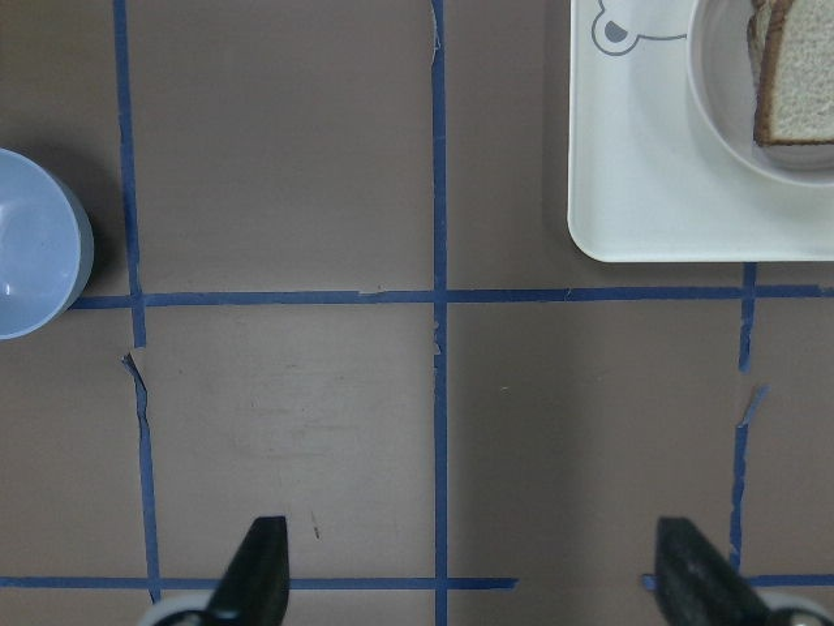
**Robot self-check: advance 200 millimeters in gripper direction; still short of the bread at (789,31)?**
Yep.

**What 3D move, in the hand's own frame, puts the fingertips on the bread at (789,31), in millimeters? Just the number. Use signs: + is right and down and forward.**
238, -222, 280

